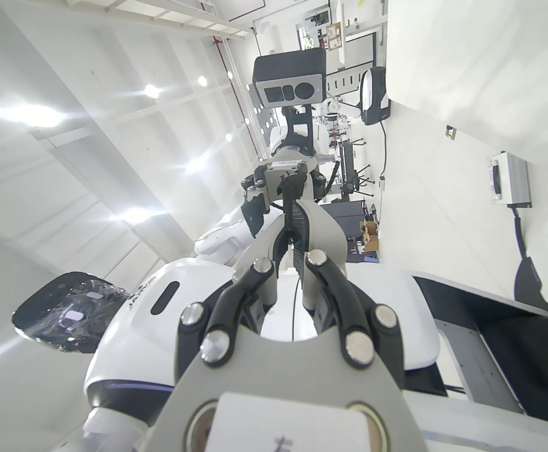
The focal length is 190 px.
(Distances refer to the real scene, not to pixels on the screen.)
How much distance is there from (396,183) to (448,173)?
4.247 feet

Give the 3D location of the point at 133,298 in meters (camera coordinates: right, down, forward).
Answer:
(-0.316, 0.175, 0.383)

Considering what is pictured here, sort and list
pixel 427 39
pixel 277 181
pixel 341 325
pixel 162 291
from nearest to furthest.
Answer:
1. pixel 341 325
2. pixel 277 181
3. pixel 427 39
4. pixel 162 291

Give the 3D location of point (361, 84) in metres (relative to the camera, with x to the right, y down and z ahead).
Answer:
(1.034, -1.853, 2.771)

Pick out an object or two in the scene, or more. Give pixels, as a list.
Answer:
- thin black zip tie (295, 299)

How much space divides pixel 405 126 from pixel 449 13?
7.942 feet

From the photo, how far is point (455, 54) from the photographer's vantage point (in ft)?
0.781

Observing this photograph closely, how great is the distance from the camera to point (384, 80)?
8.285 feet

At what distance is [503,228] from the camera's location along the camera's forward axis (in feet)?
3.382

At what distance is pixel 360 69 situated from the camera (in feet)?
10.629

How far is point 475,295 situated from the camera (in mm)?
366

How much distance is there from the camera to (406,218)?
2.522 meters

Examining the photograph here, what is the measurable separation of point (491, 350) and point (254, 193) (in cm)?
60.1

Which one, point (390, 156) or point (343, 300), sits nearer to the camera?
point (343, 300)

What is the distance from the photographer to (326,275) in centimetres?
7.8

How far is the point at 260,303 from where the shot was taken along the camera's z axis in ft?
0.277

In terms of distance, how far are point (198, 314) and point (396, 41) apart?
602 mm

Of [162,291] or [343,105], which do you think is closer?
[162,291]
